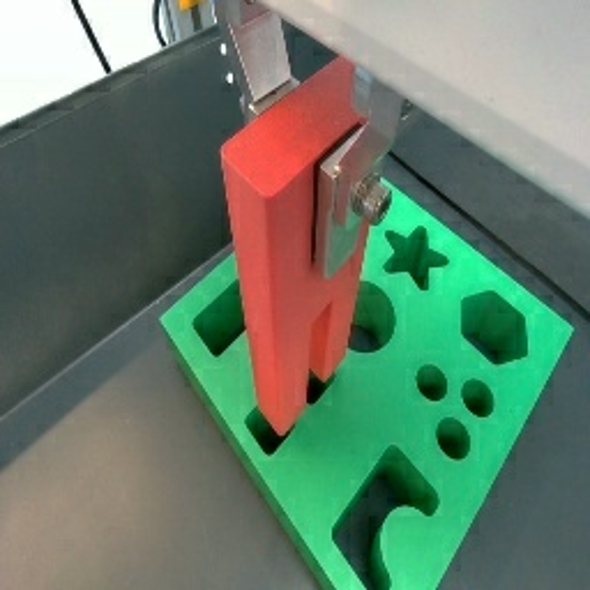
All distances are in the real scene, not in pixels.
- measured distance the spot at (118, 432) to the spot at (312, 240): 24 centimetres
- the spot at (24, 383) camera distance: 30 centimetres
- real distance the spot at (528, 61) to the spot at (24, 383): 37 centimetres
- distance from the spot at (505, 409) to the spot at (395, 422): 8 centimetres
